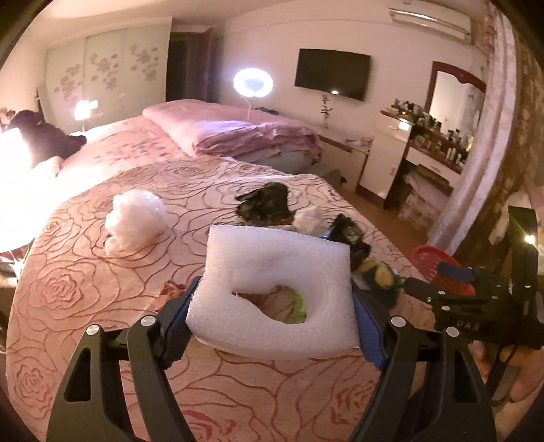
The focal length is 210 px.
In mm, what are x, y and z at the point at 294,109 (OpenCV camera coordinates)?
(293, -1490, 2374)

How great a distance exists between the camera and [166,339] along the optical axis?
63mm

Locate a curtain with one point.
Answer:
(476, 170)

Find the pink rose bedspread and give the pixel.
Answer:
(102, 279)

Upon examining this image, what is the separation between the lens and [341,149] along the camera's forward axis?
5.612 ft

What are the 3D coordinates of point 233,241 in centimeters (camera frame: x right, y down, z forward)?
(-1.9, 0.7, 10.4)

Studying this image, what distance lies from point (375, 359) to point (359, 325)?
0.075 feet

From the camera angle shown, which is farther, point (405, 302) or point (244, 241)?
point (405, 302)

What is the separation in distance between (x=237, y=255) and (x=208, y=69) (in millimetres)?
4143

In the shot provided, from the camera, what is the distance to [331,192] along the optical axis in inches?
16.77

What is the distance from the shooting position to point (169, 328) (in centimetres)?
6.7

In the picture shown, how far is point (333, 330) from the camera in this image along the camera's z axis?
0.270 ft

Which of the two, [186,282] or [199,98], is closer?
[186,282]

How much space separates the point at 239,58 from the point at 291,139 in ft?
9.277

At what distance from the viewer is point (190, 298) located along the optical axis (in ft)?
0.289

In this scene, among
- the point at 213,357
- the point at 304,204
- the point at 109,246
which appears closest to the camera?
the point at 213,357

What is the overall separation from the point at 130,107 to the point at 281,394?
12.956 feet

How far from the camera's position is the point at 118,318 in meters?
0.152

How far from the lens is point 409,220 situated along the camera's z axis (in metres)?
1.500
